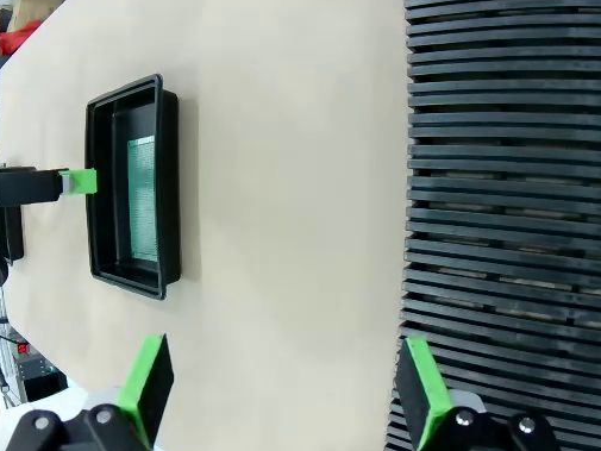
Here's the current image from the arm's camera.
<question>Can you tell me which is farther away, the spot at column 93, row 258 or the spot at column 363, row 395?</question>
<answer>the spot at column 93, row 258</answer>
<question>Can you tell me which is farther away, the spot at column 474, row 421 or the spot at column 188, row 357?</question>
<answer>the spot at column 188, row 357</answer>
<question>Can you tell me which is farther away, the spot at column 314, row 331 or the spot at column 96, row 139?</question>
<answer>the spot at column 96, row 139</answer>
